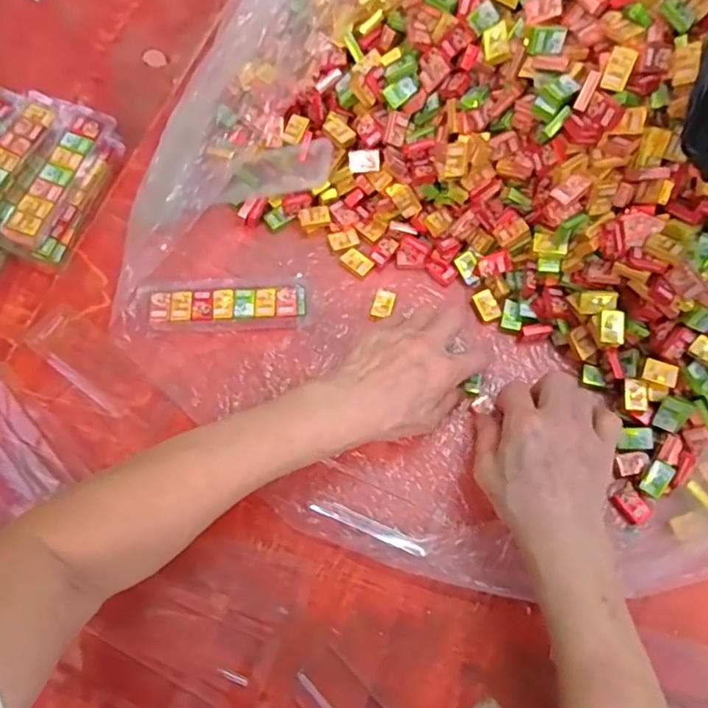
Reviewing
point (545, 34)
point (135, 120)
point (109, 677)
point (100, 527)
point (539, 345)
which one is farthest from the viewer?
point (135, 120)

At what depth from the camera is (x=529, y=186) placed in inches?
18.84

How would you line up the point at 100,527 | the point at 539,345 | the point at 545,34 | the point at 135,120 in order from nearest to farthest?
the point at 100,527 → the point at 545,34 → the point at 539,345 → the point at 135,120

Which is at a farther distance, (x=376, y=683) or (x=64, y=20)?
(x=64, y=20)

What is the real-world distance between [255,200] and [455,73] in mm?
193

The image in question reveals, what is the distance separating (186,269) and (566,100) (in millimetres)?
327

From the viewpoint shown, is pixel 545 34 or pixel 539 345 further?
pixel 539 345

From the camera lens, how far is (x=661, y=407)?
1.456ft

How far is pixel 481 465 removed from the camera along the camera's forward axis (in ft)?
1.318

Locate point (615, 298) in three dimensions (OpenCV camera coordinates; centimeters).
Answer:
(19.8, -4.0, 44.6)

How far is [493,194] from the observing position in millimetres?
486

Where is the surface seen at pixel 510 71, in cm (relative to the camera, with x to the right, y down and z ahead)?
(11.7, -20.7, 44.9)

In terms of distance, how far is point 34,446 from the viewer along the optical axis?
0.440 metres

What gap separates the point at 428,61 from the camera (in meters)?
0.479

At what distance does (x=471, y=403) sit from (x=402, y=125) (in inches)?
9.11

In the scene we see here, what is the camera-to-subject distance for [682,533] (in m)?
0.416

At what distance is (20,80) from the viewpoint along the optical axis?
1.951 ft

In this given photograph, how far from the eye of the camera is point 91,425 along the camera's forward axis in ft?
1.495

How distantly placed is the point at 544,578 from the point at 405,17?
17.61 inches

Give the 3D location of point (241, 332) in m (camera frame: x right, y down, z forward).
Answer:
(-0.093, -0.016, 0.484)

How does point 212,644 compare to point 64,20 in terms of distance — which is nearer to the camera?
point 212,644

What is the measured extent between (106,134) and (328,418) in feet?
1.129

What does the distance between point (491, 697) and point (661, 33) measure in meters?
0.477
